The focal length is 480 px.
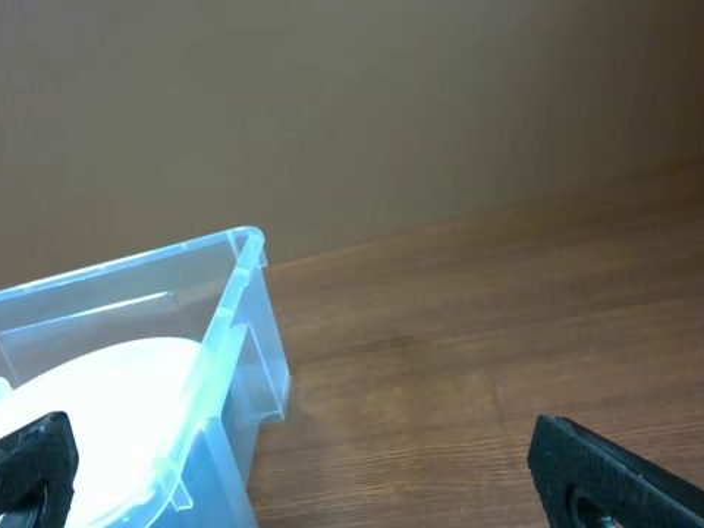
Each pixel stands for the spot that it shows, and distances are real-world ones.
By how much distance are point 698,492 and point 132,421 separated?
0.32 meters

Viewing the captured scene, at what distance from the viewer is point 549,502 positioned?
0.09m

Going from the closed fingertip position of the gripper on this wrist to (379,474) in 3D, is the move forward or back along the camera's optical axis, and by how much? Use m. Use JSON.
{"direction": "forward", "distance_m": 0.211}

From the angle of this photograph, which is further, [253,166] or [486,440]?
[253,166]

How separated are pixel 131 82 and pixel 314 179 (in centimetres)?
24.0

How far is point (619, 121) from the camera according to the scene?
0.57m

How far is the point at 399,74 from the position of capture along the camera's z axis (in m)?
0.54

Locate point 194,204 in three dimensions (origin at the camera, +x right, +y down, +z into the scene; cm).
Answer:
(-20.5, -7.7, 60.2)

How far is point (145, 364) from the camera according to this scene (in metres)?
0.36

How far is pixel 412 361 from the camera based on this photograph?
395 millimetres

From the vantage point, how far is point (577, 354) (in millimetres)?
358

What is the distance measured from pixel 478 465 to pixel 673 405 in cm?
12.3

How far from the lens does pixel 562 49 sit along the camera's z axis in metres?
0.53

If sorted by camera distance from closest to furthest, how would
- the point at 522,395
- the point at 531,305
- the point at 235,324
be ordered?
the point at 235,324 < the point at 522,395 < the point at 531,305

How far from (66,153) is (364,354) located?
44.8 centimetres

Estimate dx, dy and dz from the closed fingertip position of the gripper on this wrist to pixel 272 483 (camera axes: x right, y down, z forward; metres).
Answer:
(-0.047, 0.114, 0.224)

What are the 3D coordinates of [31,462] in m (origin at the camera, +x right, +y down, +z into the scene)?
(-0.053, 0.033, 0.075)

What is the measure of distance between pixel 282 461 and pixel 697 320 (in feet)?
1.03

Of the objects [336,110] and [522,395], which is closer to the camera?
[522,395]

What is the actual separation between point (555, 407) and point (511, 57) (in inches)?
15.11

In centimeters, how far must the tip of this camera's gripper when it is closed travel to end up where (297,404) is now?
30.1

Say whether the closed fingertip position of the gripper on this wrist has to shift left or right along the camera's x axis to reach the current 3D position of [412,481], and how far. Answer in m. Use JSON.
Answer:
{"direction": "right", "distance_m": 0.044}

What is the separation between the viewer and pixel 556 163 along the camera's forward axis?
1.939ft

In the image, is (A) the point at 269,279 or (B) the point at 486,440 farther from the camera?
(A) the point at 269,279

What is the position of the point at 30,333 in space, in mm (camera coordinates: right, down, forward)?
(-306, 66, 427)

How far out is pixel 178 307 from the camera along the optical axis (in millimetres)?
410

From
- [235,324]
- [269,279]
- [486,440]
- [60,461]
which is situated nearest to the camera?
[60,461]
